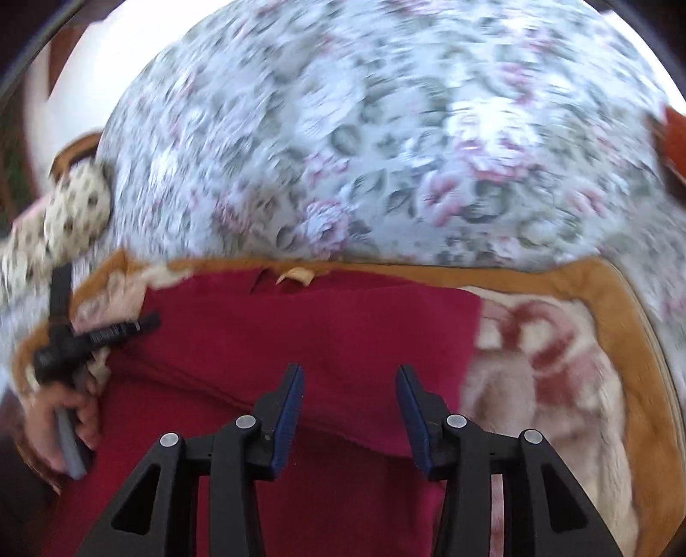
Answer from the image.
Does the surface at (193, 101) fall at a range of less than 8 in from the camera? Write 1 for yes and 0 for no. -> 0
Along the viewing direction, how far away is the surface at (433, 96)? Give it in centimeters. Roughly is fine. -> The depth is 24 cm.
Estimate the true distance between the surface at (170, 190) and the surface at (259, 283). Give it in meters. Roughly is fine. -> 0.33 m
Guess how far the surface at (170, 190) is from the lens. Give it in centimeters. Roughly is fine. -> The surface at (170, 190) sits about 41 cm away.
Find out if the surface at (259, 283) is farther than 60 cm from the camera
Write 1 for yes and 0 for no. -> 0
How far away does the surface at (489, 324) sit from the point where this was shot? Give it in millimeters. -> I'd say 213 mm.
